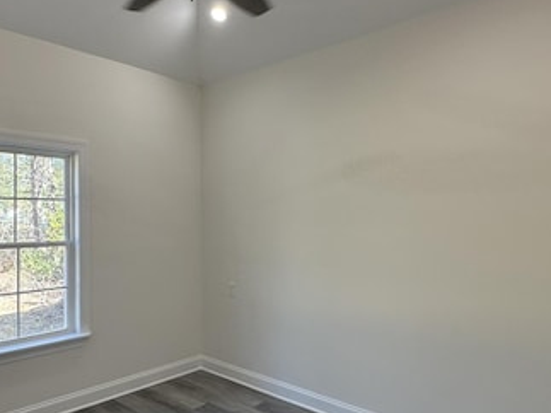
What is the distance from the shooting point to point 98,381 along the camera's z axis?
11.4 ft

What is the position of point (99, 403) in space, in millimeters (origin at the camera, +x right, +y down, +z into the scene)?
(-1446, 1609, 3423)

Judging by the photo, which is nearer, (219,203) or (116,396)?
(116,396)

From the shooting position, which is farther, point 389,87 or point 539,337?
point 389,87

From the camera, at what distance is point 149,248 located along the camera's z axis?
3946mm

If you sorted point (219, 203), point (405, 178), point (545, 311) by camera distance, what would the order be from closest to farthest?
1. point (545, 311)
2. point (405, 178)
3. point (219, 203)

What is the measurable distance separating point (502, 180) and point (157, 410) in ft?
9.41

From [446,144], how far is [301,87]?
1252mm

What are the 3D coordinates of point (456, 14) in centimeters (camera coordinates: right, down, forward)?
(108, -118, 308)

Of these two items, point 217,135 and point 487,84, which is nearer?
point 487,84

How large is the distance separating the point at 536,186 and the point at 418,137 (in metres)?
0.73

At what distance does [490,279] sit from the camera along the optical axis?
2.90 meters

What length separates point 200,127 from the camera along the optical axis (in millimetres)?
4477

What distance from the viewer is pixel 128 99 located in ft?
12.5

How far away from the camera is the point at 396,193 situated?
3.26 meters

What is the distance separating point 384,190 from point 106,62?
2427mm

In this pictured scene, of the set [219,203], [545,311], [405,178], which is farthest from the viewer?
[219,203]

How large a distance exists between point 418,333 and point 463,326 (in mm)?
282

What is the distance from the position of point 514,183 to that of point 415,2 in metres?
1.28

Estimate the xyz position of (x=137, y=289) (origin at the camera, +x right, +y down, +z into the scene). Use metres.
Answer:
(-1.25, 0.74, 3.83)

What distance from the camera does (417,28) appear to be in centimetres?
322

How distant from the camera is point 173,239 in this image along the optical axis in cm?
417

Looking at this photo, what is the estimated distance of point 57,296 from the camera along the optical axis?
3.34m
